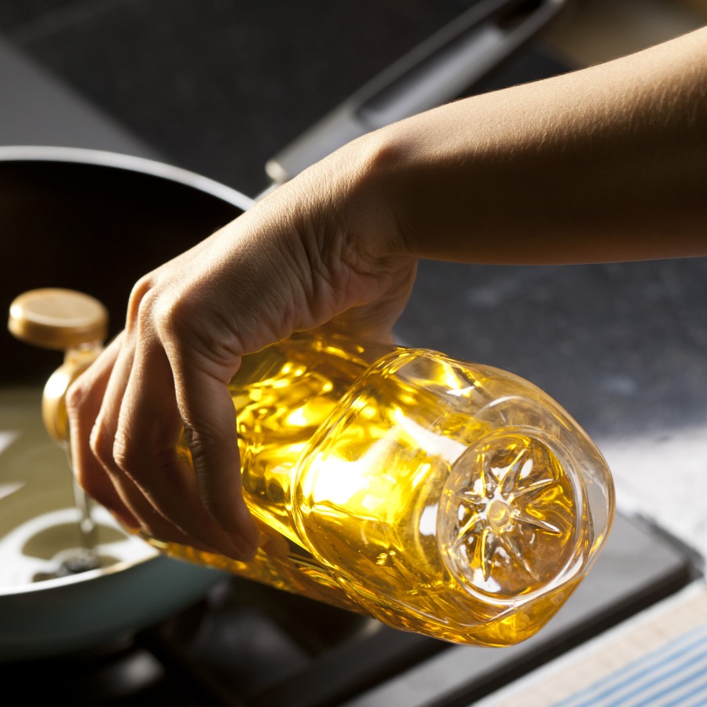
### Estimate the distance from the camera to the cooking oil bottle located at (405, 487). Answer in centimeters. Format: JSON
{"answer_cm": 61.9}

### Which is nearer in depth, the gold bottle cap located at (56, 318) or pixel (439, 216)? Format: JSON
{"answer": "pixel (439, 216)"}

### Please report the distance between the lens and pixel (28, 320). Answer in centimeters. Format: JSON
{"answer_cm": 73.5}

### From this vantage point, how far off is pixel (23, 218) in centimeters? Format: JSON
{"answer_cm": 90.6}

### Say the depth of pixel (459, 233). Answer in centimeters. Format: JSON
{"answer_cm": 59.6}

